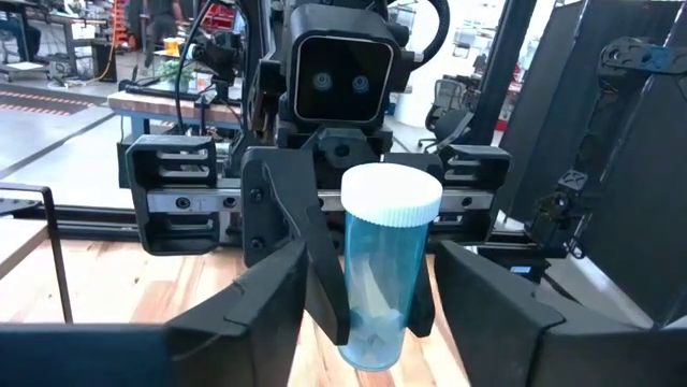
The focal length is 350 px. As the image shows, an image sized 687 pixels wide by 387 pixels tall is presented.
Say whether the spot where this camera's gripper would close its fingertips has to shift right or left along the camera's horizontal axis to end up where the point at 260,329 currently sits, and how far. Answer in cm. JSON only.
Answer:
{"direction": "left", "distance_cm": 2.5}

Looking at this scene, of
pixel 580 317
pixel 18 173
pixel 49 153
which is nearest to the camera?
pixel 580 317

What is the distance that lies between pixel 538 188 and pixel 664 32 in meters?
1.143

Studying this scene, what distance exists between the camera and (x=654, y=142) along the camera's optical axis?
6.950ft

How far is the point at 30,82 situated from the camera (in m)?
4.317

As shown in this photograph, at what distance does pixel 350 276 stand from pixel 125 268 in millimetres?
486

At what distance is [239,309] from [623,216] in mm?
2866

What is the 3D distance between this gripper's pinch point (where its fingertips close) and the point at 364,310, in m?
0.017

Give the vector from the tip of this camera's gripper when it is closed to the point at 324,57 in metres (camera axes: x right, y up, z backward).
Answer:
(-0.020, 0.086, -0.057)

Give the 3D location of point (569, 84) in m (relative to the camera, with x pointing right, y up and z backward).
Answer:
(1.611, 0.805, -2.481)

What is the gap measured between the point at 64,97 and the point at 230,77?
12.564 ft

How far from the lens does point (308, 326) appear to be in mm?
436

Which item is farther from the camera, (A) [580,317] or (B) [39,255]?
(B) [39,255]

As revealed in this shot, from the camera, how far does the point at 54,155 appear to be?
8.511 feet

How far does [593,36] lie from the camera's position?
2422 mm

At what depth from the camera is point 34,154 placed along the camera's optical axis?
100.69 inches

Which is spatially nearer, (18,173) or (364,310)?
(364,310)

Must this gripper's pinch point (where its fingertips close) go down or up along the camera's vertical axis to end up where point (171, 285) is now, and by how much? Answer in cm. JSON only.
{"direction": "down", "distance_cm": 10.0}

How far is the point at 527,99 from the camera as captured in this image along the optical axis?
2868 mm

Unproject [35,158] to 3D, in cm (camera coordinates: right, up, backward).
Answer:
(-224.2, 27.3, -248.9)

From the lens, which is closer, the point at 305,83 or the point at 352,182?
the point at 352,182

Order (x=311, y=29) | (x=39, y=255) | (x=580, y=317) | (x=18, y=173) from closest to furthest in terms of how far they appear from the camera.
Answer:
(x=580, y=317), (x=311, y=29), (x=39, y=255), (x=18, y=173)

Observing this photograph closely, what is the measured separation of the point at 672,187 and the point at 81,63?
6302 millimetres

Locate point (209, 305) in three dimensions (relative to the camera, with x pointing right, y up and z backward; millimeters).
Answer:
(-25, -20, -64)

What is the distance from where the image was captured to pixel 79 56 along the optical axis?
4.630m

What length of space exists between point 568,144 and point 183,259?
2.724 meters

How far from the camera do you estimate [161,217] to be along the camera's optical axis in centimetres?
17.9
